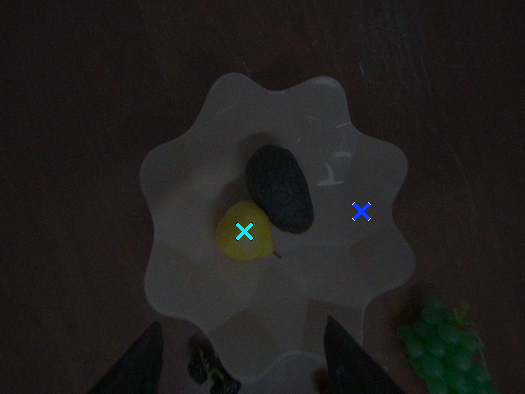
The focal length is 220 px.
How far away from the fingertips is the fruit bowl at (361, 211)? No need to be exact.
approximately 203 millimetres
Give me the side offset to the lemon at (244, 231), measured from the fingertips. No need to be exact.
1 millimetre right
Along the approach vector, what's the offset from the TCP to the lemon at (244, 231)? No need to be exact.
approximately 105 millimetres
